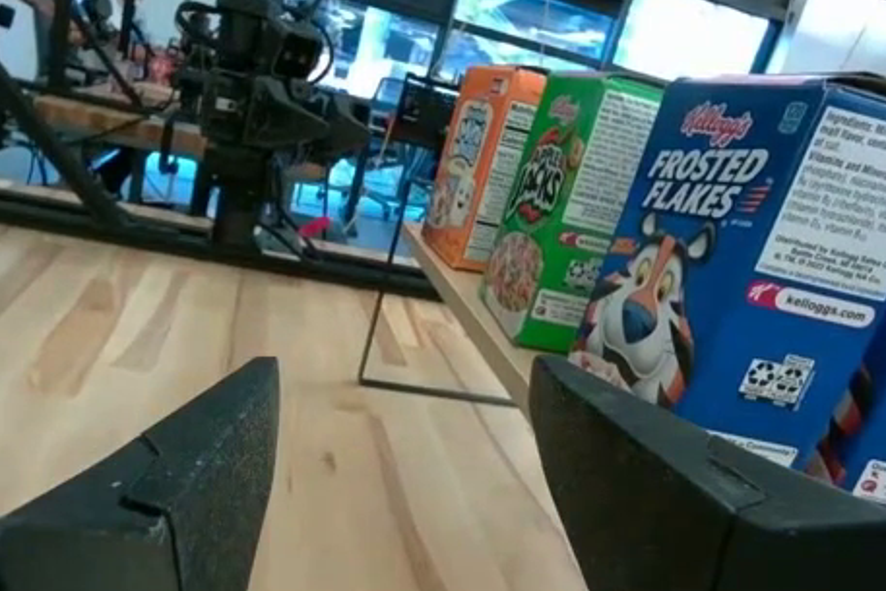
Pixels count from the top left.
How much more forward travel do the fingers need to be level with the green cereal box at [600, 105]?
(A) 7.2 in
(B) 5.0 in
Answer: (A) 7.2 in
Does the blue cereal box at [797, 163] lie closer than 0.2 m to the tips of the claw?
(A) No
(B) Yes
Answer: (B) Yes
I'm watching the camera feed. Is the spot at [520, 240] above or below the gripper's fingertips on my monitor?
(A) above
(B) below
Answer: (A) above
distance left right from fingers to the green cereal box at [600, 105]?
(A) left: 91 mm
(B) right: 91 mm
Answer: (B) right: 91 mm
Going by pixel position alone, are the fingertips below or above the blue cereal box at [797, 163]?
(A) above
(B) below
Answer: (B) below
